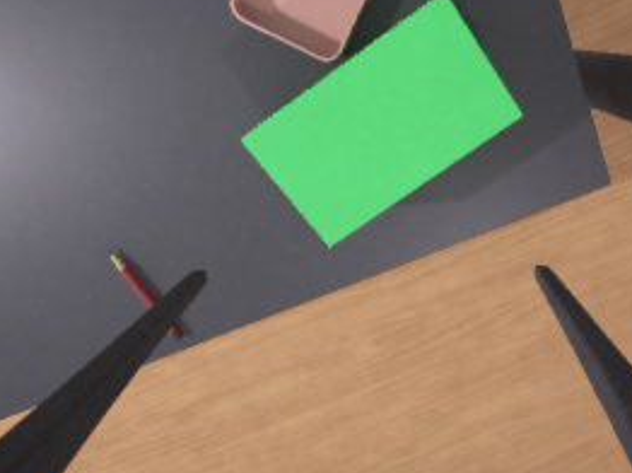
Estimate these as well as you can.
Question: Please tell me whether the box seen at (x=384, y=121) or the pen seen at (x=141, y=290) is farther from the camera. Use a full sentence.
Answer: Given the box seen at (x=384, y=121) and the pen seen at (x=141, y=290), the farther one from the lens is the pen.

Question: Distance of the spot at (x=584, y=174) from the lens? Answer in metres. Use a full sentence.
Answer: The spot at (x=584, y=174) lies at roughly 0.470 metres from the camera.

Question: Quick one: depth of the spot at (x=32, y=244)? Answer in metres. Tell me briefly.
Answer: The depth of the spot at (x=32, y=244) is 0.582 metres.

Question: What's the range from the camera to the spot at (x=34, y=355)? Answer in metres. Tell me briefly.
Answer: The scene depth at the spot at (x=34, y=355) is 0.641 metres.

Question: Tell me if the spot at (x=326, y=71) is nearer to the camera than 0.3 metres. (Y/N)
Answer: N

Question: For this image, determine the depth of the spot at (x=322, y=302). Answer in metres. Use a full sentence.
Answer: The spot at (x=322, y=302) has a depth from the camera of 1.374 metres.

